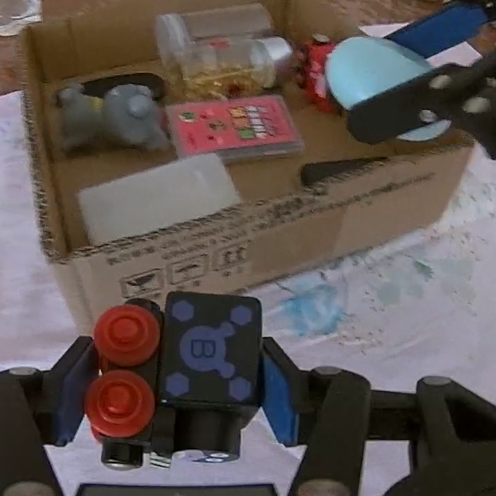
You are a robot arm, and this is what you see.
Horizontally, relative to the white lid, is the cardboard box near (x=249, y=236) left or right in the picture? -> Right
So in this shot, is the grey toy right or left of the cardboard box near (x=249, y=236)? -> Left
The pink card case near (x=232, y=121): which way does the grey toy have to move to get there, right or left? -> Right
In the image, should the grey toy move up or down to reach the cardboard box near (x=249, y=236)? -> Down
With the cardboard box near (x=249, y=236) as the fixed target, is the pink card case near (x=232, y=121) moved down or up in the image? -> Down
Which vertical direction in the frame gets the pink card case near (x=232, y=121) over to the white lid? -> Down
